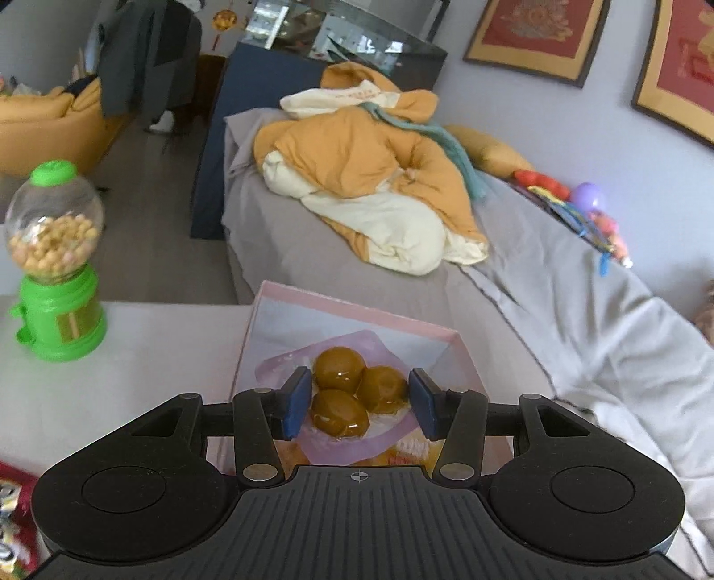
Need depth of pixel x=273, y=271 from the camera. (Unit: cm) 71.0 cm
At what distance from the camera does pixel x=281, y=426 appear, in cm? 9.0 cm
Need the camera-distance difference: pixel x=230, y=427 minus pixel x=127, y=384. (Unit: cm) -11.6 cm
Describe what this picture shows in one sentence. A black gripper with blue-tipped fingers is positioned over three shiny brown round items in clear packaging in an open box, with a green candy-dispenser-like container on a white table and a grey-covered bed or sofa behind.
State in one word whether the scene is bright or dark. Bright
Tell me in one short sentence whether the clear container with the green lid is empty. No, it holds small pale round pieces.
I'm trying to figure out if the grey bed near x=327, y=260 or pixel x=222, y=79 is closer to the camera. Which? the grey bed near x=327, y=260
